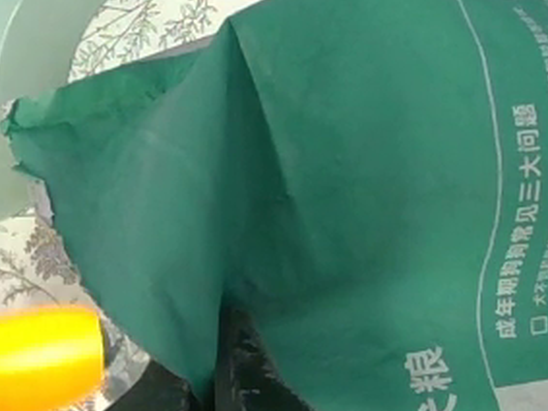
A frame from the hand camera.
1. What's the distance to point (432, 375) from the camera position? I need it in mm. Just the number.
161
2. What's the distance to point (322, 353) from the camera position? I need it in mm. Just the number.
157
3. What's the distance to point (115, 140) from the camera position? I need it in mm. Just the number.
147
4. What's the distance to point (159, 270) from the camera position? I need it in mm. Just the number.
119
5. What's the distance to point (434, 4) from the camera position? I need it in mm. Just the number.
162
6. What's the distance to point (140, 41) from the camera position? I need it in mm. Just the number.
504
